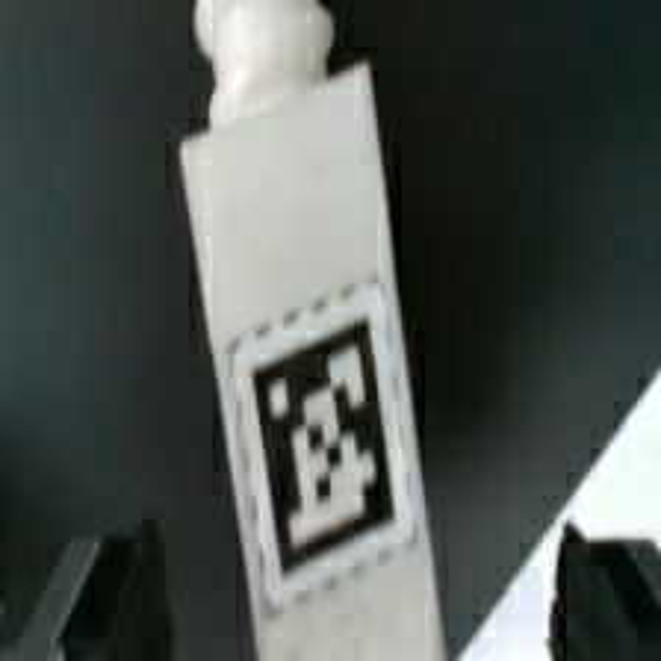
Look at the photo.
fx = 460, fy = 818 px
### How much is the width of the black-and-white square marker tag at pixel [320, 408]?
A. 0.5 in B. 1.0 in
B

